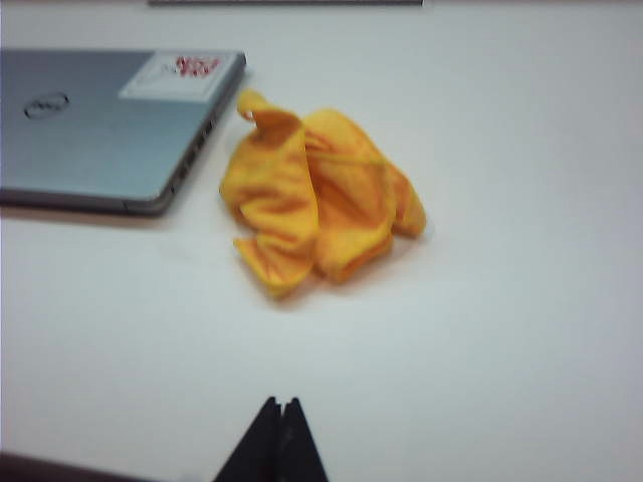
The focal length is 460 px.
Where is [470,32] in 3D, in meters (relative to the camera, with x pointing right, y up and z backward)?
(0.160, 0.232, -0.514)

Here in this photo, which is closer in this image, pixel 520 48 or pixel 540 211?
pixel 540 211

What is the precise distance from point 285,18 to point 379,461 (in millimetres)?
526

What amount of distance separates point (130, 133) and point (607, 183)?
0.384 meters

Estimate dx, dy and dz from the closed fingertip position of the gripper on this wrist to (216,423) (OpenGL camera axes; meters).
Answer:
(-0.050, -0.060, -0.146)

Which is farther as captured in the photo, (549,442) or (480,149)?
(480,149)

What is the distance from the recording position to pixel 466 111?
0.415 meters

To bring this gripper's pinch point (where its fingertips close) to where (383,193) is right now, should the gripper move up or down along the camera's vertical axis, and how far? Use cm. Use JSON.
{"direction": "up", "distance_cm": 6.7}

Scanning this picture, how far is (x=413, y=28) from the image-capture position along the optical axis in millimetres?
531

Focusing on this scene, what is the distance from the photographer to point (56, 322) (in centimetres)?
29.1

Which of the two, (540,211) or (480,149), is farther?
(480,149)

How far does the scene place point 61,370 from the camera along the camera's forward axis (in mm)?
269

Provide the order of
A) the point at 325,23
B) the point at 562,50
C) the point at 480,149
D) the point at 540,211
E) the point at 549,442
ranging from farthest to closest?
the point at 325,23, the point at 562,50, the point at 480,149, the point at 540,211, the point at 549,442

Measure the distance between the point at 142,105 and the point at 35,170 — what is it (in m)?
0.107

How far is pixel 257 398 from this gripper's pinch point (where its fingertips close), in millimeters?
164

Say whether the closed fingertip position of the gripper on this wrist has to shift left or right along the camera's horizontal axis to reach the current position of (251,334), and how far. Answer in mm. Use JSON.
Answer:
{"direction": "left", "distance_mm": 37}

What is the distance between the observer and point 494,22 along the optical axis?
527 millimetres

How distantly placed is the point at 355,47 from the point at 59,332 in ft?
1.326

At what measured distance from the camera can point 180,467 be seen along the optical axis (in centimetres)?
22.9

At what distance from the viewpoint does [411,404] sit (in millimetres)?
242

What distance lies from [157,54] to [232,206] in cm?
25.5

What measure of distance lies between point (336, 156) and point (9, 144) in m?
0.294

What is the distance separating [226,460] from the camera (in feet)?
0.753

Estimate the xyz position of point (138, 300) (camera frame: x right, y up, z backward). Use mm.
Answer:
(-123, -40, -299)

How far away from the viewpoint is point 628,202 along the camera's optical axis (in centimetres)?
32.8

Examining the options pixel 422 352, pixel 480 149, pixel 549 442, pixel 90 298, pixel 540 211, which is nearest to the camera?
pixel 549 442

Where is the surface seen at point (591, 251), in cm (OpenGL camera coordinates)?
(17.3, -0.8, -30.1)
